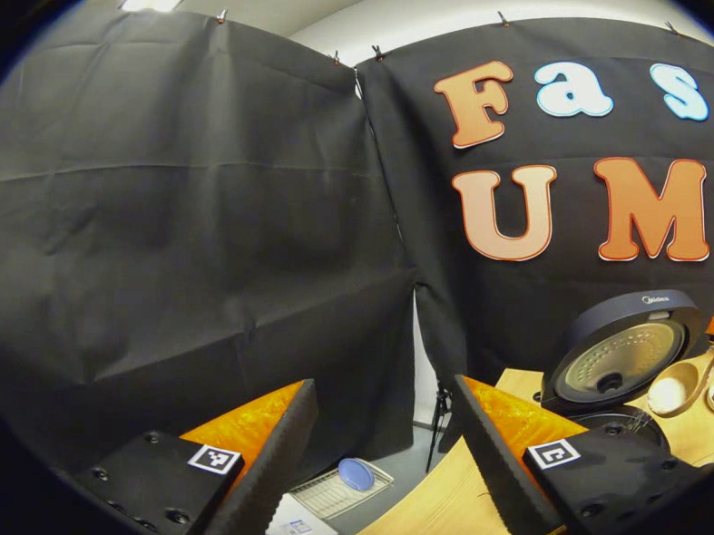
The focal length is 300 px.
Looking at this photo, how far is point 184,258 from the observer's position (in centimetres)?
47.4

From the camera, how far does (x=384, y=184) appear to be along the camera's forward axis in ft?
3.423

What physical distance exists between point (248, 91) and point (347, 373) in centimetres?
93.5

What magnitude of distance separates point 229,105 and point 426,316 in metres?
1.017

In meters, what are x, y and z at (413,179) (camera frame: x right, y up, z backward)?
(0.198, 0.353, -0.972)

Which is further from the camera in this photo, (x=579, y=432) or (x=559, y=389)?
(x=559, y=389)

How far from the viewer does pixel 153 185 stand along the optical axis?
16.64 inches

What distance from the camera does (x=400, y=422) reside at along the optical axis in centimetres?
111.9

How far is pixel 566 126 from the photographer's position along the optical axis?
55.1 centimetres

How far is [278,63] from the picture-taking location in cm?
66.2

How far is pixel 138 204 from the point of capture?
0.401 metres

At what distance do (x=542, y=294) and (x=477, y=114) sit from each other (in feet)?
2.178

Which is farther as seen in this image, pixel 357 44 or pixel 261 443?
pixel 357 44

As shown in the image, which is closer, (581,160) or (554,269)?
(581,160)

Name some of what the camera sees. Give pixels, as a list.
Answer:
- wooden spoon [679,387]
- rice cooker [614,353]
- wooden table [447,516]

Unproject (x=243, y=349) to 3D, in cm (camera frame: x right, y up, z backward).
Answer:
(-23.6, -19.5, -54.9)

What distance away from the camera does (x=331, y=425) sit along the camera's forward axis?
79.3 centimetres

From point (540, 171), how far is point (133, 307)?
1.008 meters
